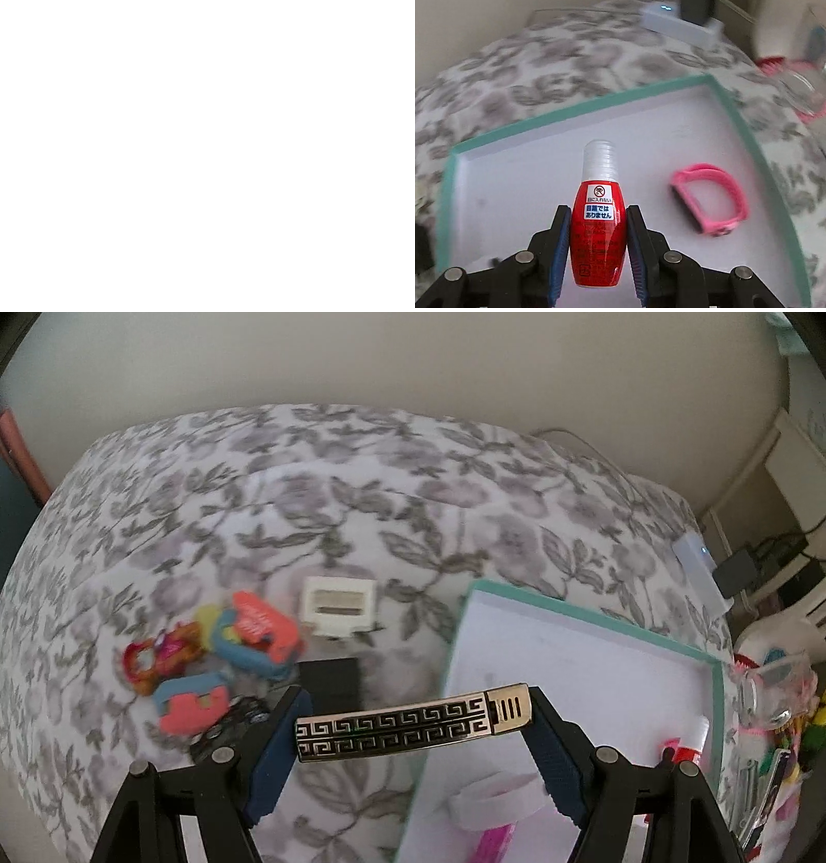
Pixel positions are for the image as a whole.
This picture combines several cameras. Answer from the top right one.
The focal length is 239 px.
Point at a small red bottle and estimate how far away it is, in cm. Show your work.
Location: (598, 237)
Edge pixels: (571, 213), (625, 213)
Size in pixels = 625 - 571 = 54 px
Actual size ≈ 2.5 cm
Distance = focal length · actual size / size in pixels = 239 · 2.5 / 54 = 11.1 cm
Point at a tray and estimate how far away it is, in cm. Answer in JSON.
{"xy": [739, 117], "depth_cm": 18.3}
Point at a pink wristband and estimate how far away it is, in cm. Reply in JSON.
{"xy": [709, 200], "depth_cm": 17.7}
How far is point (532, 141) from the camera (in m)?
0.247
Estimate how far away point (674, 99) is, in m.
0.231
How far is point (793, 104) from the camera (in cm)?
20.5
